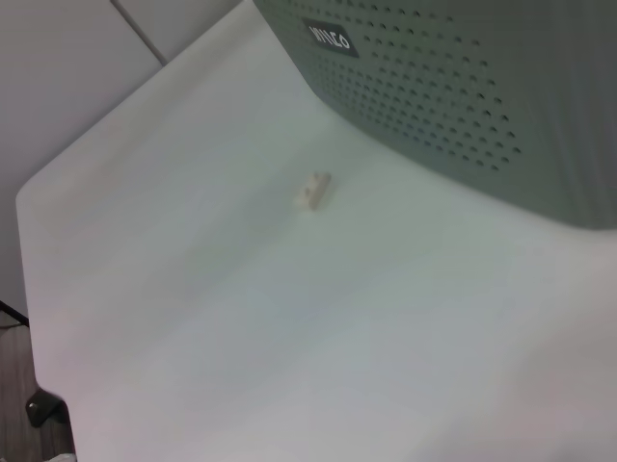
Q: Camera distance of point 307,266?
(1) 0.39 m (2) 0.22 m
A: 1
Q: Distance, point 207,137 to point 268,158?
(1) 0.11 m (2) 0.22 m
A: 1
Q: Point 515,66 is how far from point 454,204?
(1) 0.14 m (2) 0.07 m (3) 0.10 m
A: 1
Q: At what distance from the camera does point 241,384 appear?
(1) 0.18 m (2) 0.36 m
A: 2
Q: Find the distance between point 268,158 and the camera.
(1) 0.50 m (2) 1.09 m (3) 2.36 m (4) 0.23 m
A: 1
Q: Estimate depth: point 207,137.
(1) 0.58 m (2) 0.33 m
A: 1
